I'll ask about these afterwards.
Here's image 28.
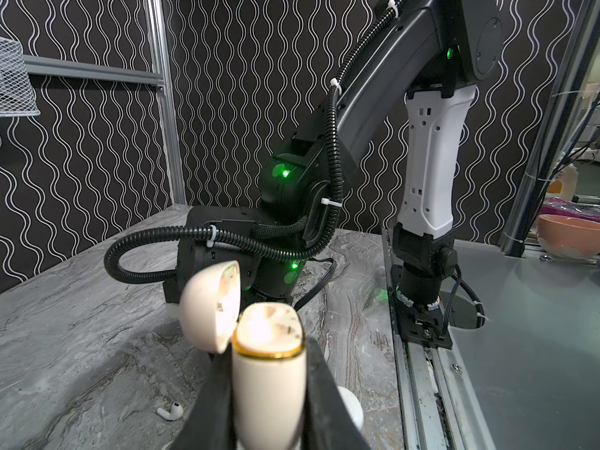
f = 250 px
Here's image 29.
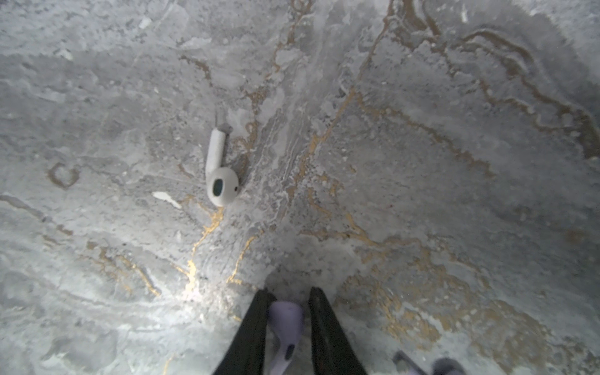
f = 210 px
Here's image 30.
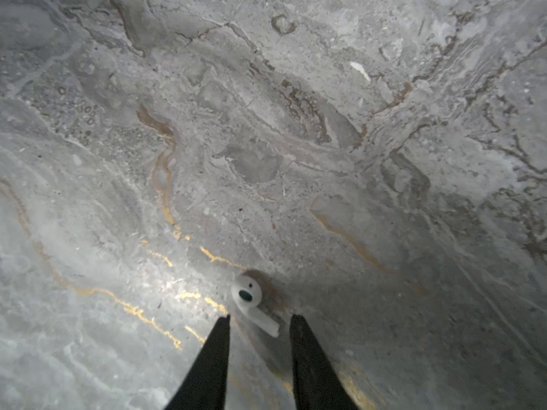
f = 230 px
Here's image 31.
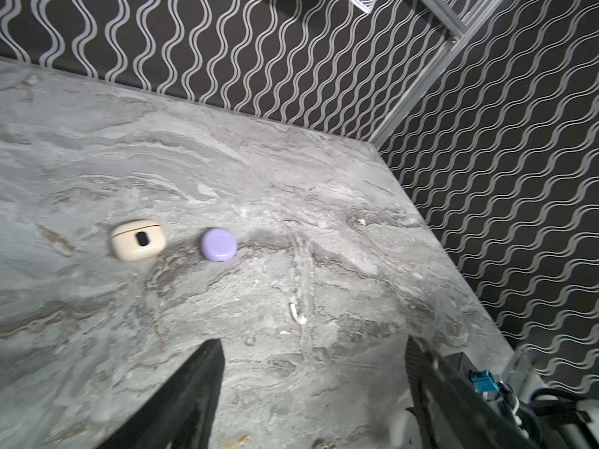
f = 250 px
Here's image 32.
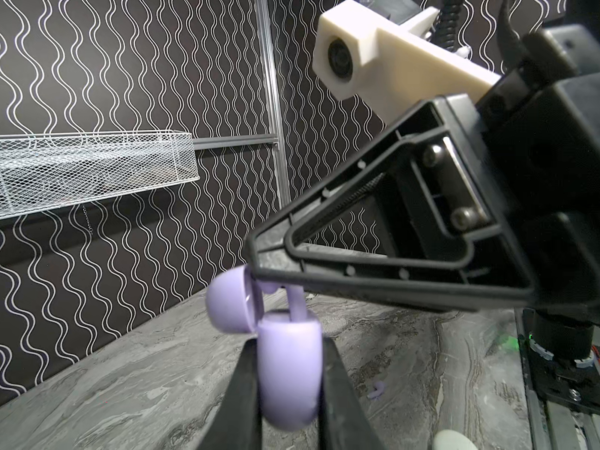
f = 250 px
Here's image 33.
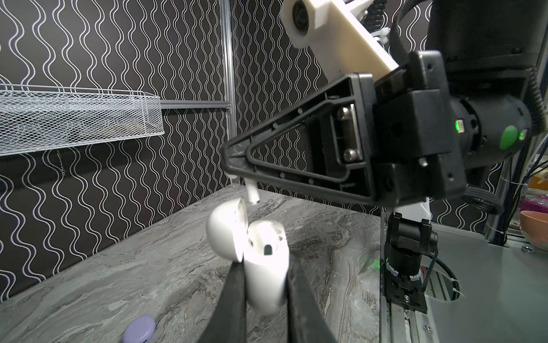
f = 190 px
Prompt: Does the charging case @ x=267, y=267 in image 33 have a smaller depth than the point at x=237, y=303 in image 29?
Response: yep

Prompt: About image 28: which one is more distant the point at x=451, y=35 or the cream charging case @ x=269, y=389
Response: the point at x=451, y=35

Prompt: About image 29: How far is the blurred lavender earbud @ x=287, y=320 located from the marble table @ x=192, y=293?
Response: 46 mm

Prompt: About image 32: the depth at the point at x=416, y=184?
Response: 88 mm

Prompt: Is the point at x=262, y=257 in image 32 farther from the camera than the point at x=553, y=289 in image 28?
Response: nope

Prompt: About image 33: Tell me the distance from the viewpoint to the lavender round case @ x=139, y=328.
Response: 346 mm

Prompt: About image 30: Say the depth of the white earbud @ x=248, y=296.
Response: 106 mm

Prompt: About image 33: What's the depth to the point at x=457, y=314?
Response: 377 mm

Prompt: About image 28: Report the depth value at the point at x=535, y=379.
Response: 387 mm

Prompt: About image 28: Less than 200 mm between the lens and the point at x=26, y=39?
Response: nope

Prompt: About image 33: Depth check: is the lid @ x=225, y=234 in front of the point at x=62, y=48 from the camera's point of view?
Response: yep

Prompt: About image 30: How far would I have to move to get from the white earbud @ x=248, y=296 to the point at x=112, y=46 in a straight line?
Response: 156 mm

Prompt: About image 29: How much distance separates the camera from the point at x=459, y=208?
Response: 97 mm

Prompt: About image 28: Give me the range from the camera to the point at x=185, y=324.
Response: 74 mm

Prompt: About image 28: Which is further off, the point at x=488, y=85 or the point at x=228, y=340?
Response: the point at x=488, y=85

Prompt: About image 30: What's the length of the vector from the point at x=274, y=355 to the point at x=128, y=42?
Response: 185 mm

